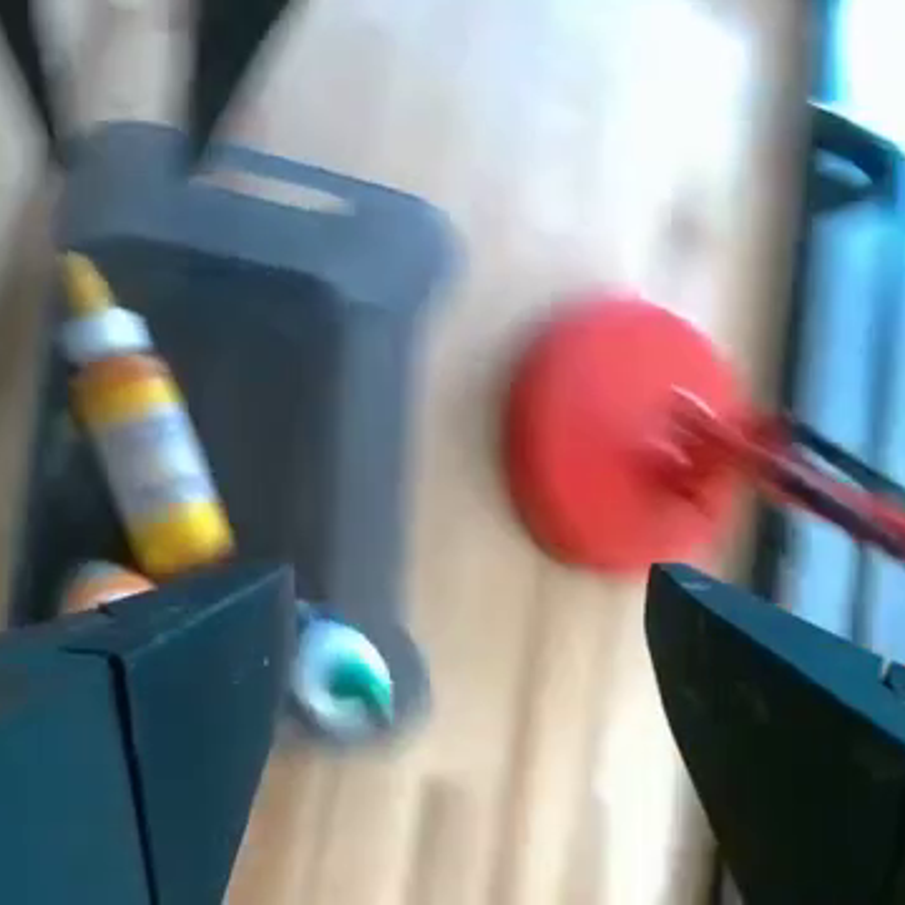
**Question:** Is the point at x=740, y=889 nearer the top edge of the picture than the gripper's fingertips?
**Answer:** no

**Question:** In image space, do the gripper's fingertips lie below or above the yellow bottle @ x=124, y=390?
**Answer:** below

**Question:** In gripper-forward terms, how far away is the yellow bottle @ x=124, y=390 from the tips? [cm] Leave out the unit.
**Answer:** 18.6

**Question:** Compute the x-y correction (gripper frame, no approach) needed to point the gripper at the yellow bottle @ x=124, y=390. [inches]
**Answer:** left by 4.4, down by 1.0

